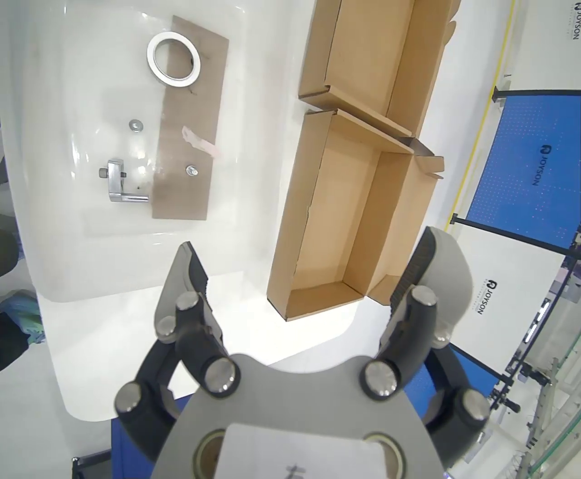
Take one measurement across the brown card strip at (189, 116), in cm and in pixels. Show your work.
Actual span ≈ 21.7 cm
Edges: (177, 219), (201, 27)
Span in the image = √((201 - 177)² + (219 - 27)²) = 193 px
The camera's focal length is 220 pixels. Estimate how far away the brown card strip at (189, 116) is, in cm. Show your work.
Distance = focal length · actual span / span in the image = 220 · 21.7 / 193 = 24.7 cm
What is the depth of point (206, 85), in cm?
24.2
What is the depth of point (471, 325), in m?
2.51
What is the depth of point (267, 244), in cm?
36.8
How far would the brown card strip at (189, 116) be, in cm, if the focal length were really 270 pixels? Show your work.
Distance = focal length · actual span / span in the image = 270 · 21.7 / 193 = 30.4 cm
